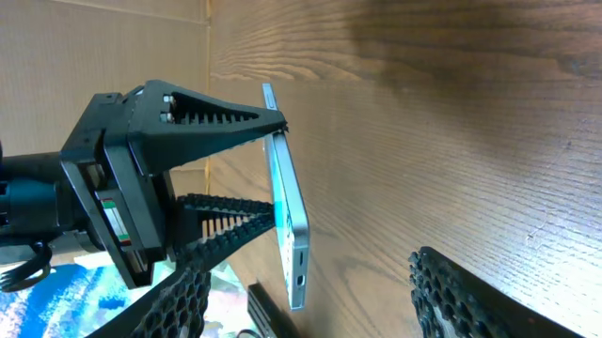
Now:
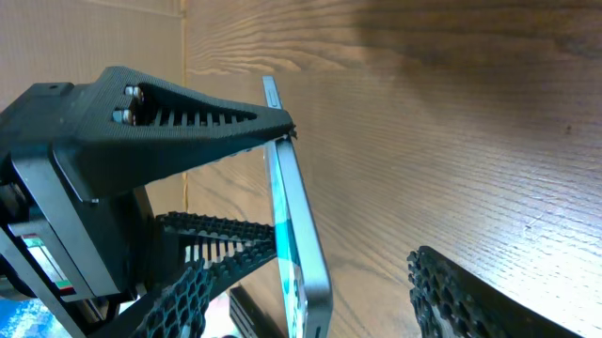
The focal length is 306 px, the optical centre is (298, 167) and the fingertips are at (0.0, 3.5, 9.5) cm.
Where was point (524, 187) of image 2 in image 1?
[527, 198]
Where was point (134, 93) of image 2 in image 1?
[169, 100]
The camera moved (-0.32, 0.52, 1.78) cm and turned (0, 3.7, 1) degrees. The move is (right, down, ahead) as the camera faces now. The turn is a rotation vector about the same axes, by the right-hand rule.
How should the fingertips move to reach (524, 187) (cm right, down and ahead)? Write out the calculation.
Match in image 1: (527, 198)
Lens distortion: small
Without the rotation = (527, 198) rotated by (0, -3.7, -1) degrees = (498, 193)
Disparity in x = 498 - 524 = -26 px
Pixels from centre = 498 - 298 = 200 px
Depth = (focal length * move right - pixels from centre * move ahead) / disparity = (306 * (-0.32) - 200 * 1.78) / (-26) = (-97.92 - 356) / (-26) = -453.92 / (-26) = 17.5 cm
Right of the camera ≈ 13.1 cm
Down from the camera ≈ 1.2 cm
Offset = (right, down, depth) - fingertips = (13.1, 1.2, 17.5) - (0.0, 3.5, 9.5) = (13.1, -2.3, 8.0) cm
If I closed now, would that point be between the fingertips? no
